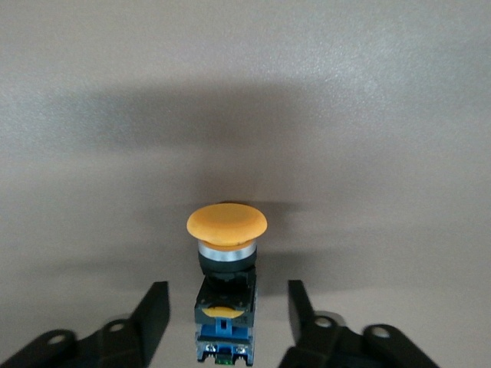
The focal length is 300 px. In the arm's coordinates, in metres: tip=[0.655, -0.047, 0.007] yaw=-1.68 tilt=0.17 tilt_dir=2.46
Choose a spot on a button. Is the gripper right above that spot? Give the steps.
Button: pixel (226, 230)
Going straight down, the gripper lands at: (227, 293)
Error right in the image ≈ 0.003 m
Error up in the image ≈ 0.043 m
Image right, in the arm's axes = (cos(yaw), sin(yaw)) = (cos(-1.68), sin(-1.68)) = (-0.109, -0.994)
Image up, in the arm's axes = (-sin(yaw), cos(yaw)) = (0.994, -0.109)
Move = error right × image right + error up × image up = 0.003 × (-0.109, -0.994) + 0.043 × (0.994, -0.109) = (0.042, -0.008) m
New position = tip + move = (0.655, -0.047) + (0.042, -0.008) = (0.697, -0.055) m
Distance to move = √(0.042² + (-0.008)²) = 0.043 m
Lined up (within 0.02 m)? 0.043 ≥ 0.02, so no
